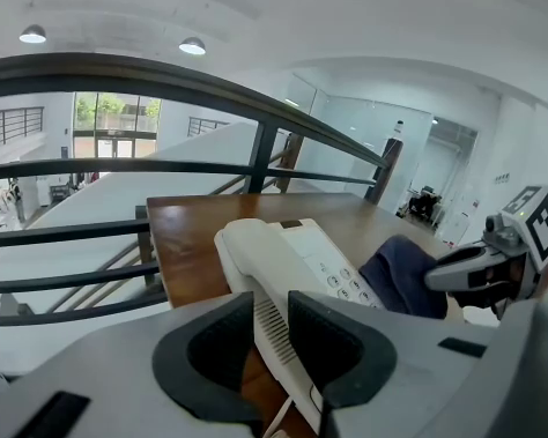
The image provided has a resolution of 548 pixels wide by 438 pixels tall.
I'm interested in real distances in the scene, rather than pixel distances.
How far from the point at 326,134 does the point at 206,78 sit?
502 mm

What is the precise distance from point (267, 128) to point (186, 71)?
302mm

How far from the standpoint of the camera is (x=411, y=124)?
10.260 feet

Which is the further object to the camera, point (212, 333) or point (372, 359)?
point (212, 333)

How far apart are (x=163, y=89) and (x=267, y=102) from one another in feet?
0.877

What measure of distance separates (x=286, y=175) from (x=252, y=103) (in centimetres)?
33.3

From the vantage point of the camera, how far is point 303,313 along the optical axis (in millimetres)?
92

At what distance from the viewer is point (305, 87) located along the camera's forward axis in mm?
3873

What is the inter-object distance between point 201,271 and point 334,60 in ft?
11.046

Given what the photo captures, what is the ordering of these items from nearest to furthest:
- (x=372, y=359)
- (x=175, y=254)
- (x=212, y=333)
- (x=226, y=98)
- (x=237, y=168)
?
(x=372, y=359) → (x=212, y=333) → (x=175, y=254) → (x=226, y=98) → (x=237, y=168)

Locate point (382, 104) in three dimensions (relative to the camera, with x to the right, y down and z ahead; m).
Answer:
(2.738, -2.861, 3.483)

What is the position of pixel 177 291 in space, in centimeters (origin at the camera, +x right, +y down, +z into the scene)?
(-11.3, 8.7, 18.3)

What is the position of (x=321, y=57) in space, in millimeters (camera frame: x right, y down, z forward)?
(793, -2639, 2153)

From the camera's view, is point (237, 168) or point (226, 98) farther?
point (237, 168)

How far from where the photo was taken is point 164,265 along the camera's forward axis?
8.23 inches

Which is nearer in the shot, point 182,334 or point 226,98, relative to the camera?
point 182,334

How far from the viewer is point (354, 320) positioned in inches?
2.73

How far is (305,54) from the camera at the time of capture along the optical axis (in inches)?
91.70

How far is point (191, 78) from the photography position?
0.924ft

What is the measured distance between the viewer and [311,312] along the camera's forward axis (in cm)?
8.5

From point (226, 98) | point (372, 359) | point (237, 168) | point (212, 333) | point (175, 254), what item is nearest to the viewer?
point (372, 359)

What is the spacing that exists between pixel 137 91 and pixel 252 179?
1.410 feet

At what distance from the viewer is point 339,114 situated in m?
4.314
